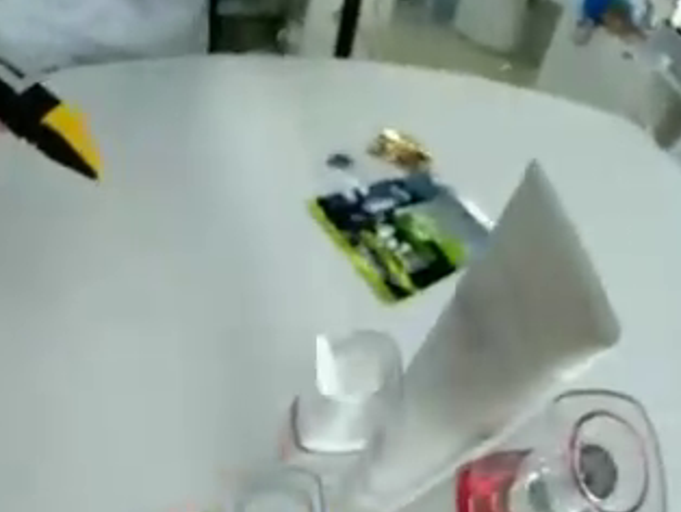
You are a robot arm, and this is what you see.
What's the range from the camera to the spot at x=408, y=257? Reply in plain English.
The distance from the camera to the spot at x=408, y=257 is 35.7 cm.
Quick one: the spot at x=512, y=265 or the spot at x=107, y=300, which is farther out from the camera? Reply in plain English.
Between the spot at x=107, y=300 and the spot at x=512, y=265, the one lying at greater depth is the spot at x=107, y=300.
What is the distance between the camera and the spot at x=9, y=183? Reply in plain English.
The spot at x=9, y=183 has a depth from the camera of 33.3 cm.
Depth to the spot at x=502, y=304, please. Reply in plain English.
From the lens, the spot at x=502, y=304 is about 12.2 cm away.
